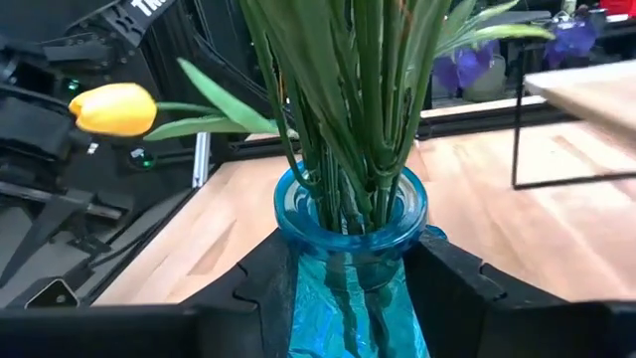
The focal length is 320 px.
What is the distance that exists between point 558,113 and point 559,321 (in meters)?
0.693

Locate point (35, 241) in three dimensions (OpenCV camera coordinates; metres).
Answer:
(-0.245, 0.052, 0.269)

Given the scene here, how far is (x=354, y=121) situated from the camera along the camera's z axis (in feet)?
0.262

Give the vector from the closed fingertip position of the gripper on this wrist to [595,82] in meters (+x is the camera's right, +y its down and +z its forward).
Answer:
(0.252, -0.113, 0.199)

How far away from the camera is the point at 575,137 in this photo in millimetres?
527

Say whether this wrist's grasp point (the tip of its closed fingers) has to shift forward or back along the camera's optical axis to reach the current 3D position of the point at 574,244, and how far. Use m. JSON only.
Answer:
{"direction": "forward", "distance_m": 0.214}

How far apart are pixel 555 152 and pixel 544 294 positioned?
54.2 centimetres

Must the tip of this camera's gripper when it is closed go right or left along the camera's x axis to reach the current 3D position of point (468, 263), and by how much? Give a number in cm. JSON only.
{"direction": "right", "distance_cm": 2.3}

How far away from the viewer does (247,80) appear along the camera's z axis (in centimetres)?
63.6

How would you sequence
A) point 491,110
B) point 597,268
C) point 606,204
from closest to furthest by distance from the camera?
point 597,268 < point 606,204 < point 491,110

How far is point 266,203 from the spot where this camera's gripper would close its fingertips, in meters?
0.424

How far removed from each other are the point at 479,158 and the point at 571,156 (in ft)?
0.414

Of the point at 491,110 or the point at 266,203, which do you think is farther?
the point at 491,110

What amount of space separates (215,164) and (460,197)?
508 millimetres

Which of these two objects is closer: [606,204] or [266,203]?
[606,204]

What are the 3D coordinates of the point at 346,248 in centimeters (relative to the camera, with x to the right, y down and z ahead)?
(0.6, 1.8, 8.6)

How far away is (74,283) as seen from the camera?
0.366 m

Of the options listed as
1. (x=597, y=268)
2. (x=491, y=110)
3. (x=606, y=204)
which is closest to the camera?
(x=597, y=268)

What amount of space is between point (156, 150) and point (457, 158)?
682mm

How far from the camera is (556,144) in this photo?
51.8 cm

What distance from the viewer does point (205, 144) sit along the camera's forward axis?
65.3 centimetres

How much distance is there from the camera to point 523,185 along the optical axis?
43.2 centimetres

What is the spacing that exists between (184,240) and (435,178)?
384 millimetres

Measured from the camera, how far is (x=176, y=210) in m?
0.552

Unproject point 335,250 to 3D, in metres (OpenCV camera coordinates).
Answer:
(0.003, 0.019, 0.087)

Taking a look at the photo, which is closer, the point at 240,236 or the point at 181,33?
the point at 240,236

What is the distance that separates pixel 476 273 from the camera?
0.225 feet
